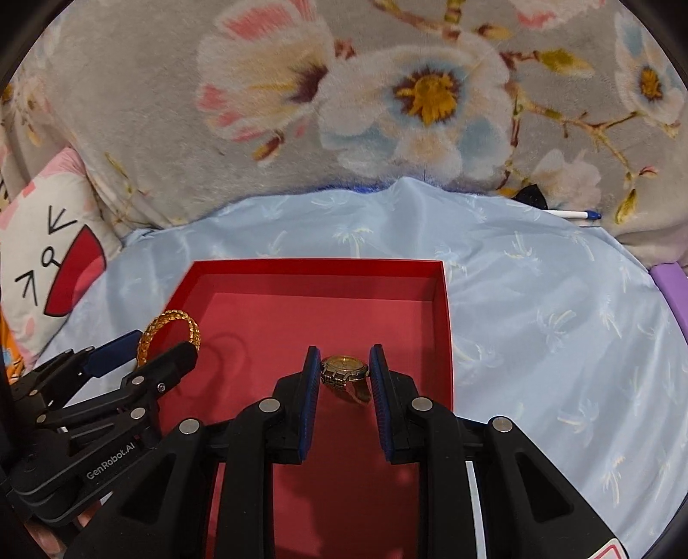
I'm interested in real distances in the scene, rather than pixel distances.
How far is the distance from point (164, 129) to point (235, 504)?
40.4 centimetres

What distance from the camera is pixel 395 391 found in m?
0.09

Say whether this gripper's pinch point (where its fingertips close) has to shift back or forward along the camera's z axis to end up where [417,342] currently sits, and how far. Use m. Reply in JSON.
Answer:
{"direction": "forward", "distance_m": 0.078}

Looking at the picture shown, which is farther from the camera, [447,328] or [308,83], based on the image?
[308,83]

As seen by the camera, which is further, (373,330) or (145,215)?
(145,215)

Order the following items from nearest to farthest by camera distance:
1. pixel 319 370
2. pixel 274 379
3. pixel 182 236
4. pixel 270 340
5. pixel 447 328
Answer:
pixel 319 370 < pixel 447 328 < pixel 274 379 < pixel 270 340 < pixel 182 236

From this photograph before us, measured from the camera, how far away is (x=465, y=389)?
0.17 metres

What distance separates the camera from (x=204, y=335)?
0.788 ft

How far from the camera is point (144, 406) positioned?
80mm

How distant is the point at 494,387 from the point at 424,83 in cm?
28.1

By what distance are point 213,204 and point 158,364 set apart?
342mm

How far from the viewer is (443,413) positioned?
7.4 cm

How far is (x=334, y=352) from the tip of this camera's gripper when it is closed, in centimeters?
8.6

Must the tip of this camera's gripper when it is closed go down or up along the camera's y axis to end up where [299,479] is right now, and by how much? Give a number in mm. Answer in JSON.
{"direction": "down", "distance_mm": 96}

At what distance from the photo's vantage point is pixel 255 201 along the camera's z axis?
356 millimetres

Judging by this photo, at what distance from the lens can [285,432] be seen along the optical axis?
0.07m

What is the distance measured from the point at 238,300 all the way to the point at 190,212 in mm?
242

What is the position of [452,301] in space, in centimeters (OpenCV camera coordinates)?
(9.4, 1.1, 22.3)

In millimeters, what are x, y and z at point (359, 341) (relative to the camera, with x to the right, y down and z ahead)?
(11, 43, 217)

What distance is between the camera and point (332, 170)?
12.44 inches

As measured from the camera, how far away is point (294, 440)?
66mm

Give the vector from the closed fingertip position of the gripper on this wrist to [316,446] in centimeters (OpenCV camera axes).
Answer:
(-2.2, 7.5, 3.5)

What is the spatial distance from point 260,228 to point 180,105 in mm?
203

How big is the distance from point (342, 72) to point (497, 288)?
25.6 centimetres

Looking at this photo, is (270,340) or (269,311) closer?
(270,340)

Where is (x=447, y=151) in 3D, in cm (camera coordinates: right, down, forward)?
(11.9, -16.1, 26.4)

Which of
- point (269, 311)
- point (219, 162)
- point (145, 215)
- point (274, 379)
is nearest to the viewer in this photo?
point (274, 379)
